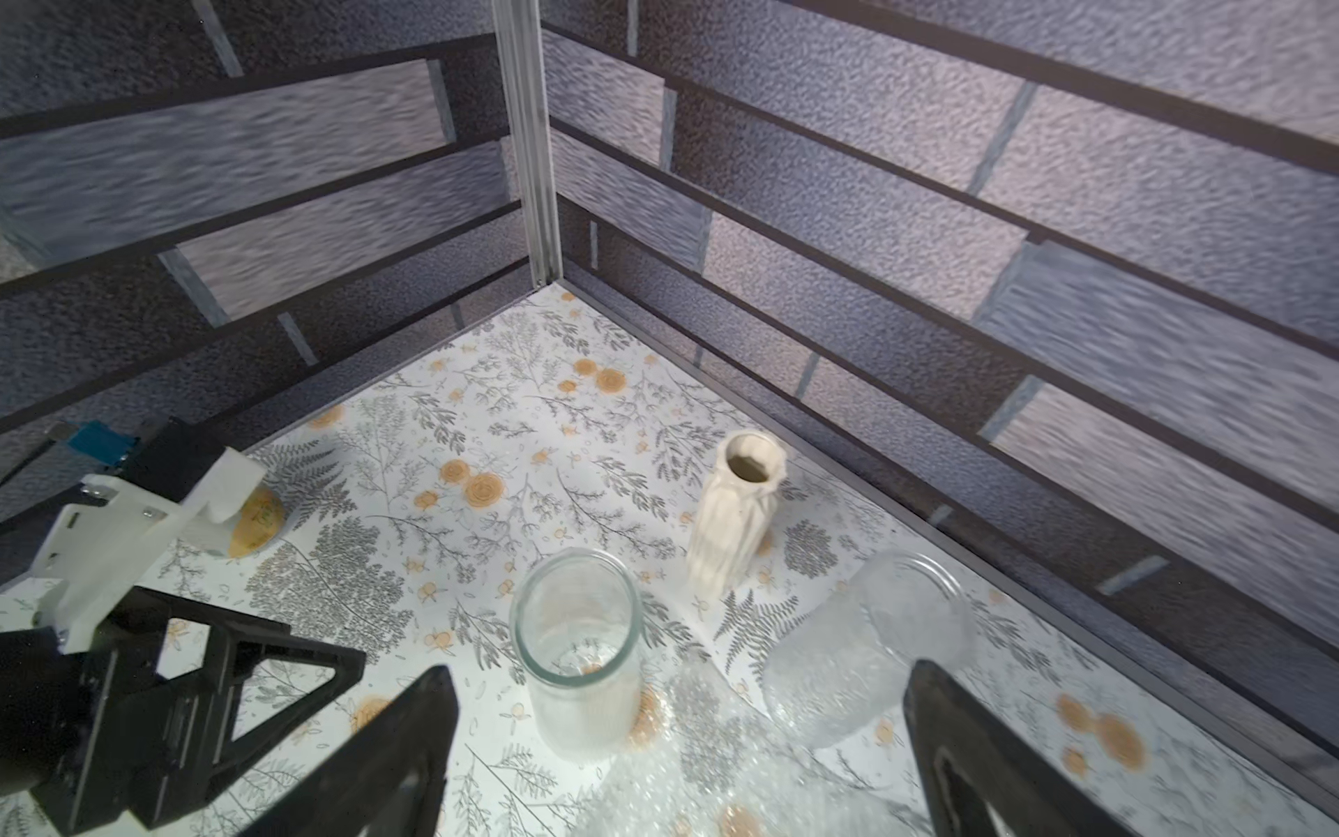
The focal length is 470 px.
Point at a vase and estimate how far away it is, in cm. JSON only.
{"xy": [736, 507], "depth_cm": 34.3}
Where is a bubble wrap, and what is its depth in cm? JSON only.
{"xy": [713, 774], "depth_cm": 37.1}
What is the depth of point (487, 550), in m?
0.458
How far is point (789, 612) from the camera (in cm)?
45.5
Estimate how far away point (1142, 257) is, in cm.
32.7
